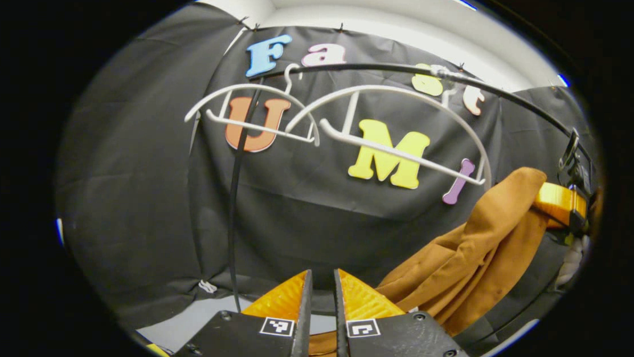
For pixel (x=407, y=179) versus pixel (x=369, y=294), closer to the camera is pixel (x=369, y=294).
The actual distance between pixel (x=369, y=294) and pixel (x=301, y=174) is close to sixty-eight centimetres.
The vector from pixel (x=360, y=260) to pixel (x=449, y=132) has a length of eighty-seven centimetres.
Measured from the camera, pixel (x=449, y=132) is seventy-one centimetres away.
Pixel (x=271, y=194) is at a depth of seventy-six centimetres.
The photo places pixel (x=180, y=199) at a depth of seventy centimetres.
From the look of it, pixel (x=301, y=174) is seventy-five centimetres from the camera.
